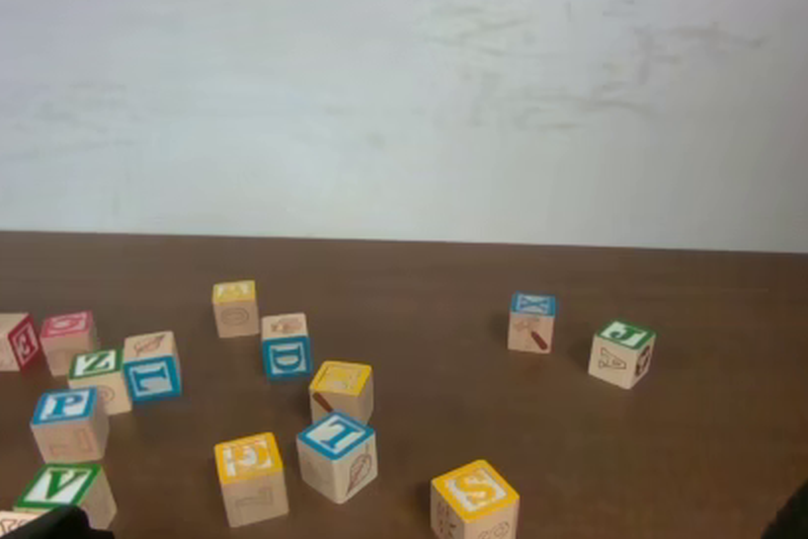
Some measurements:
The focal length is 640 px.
Check whether the width of the yellow block near (477, 490) is under 50mm. Reply YES or NO. -> YES
What distance separates the yellow block near (477, 490) from the camera (millimeters)? -> about 301mm
